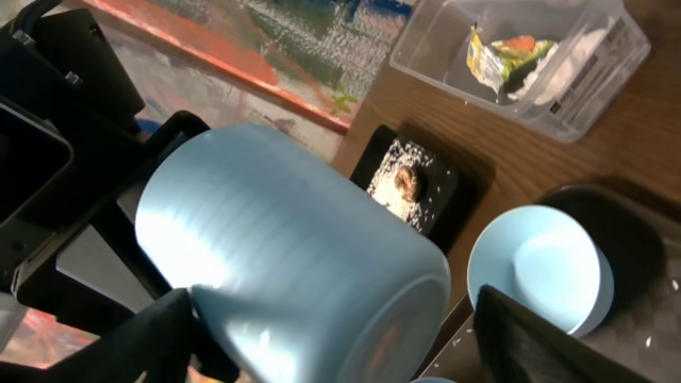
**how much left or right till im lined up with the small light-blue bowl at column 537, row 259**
It comes to 192 mm right.

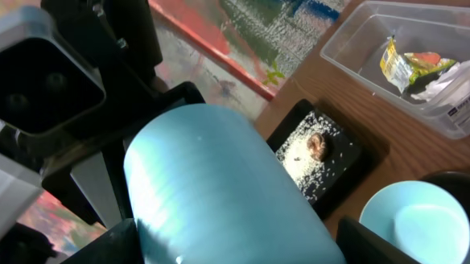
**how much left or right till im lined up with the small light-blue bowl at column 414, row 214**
It comes to 226 mm right.

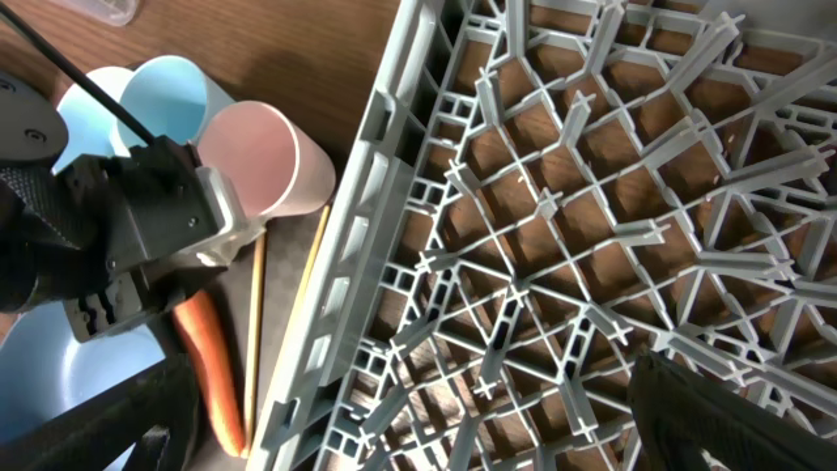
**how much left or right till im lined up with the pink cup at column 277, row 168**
It comes to 101 mm left.

